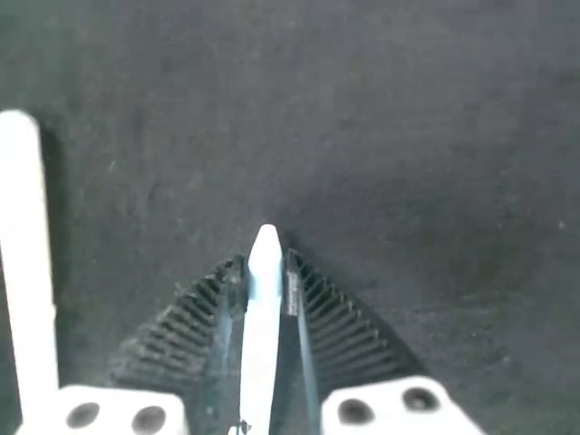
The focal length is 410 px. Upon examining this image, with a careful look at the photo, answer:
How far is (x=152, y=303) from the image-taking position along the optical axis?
0.472 feet

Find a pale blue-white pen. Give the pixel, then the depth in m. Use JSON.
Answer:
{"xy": [261, 318], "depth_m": 0.134}

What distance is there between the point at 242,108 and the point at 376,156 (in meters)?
0.044

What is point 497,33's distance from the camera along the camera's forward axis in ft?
0.385

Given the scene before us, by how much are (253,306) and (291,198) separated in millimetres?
37

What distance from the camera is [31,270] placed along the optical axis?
13.7 cm

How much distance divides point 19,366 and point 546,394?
19.8cm

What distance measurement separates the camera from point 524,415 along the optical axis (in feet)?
0.527

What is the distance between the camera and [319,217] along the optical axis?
13.4 centimetres

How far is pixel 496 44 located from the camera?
0.118 m

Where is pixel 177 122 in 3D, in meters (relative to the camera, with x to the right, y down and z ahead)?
(-0.037, -0.029, 0.125)

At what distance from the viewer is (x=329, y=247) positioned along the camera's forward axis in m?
0.137

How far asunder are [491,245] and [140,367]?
0.113 meters

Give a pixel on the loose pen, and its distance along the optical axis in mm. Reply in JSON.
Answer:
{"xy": [23, 263], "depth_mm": 137}

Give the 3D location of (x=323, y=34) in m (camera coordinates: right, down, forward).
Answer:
(0.007, -0.052, 0.117)

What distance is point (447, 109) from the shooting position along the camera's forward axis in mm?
124
